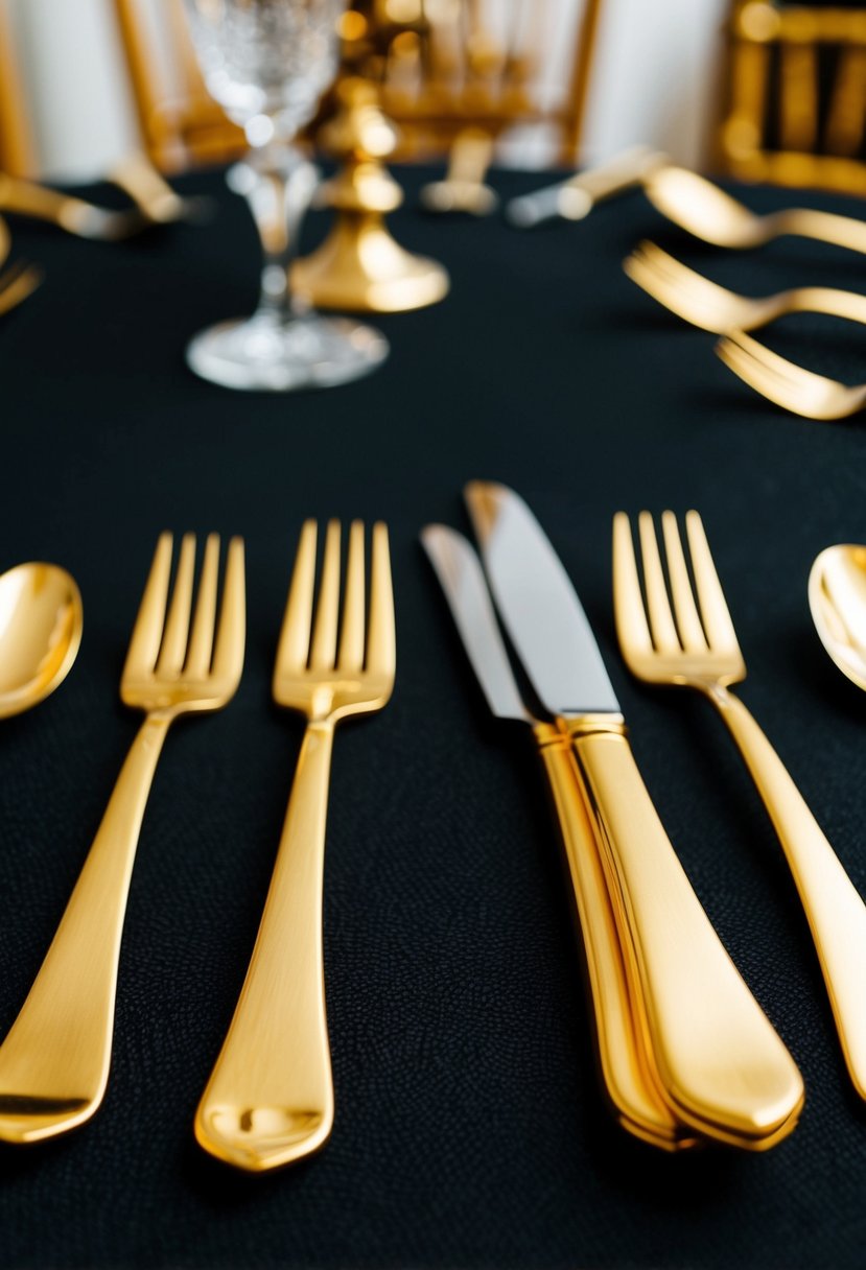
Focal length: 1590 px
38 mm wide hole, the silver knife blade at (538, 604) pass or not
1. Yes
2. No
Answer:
1
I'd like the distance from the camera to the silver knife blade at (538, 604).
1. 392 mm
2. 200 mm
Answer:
1
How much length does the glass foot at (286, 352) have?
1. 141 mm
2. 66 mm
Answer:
2
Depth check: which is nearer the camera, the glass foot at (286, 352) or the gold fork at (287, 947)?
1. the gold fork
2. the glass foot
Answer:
1
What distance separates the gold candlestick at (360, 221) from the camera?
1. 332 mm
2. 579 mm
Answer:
2
